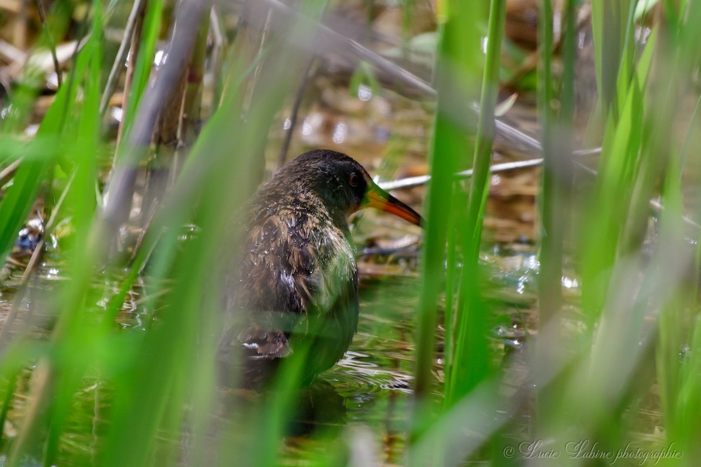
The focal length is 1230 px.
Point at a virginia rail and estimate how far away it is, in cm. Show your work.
Position in the image: (299, 267)
Opposite edges: (255, 387), (341, 154)
Span in pixels = √((341 − 255)² + (387 − 154)²) = 248 px
Actual span ≈ 14.0 cm
Depth = focal length × actual span / span in pixels = 1230 × 14.0 / 248 = 69.4 cm
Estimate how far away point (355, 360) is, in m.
0.744
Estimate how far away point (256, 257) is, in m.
0.692
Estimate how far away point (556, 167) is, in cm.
53.8
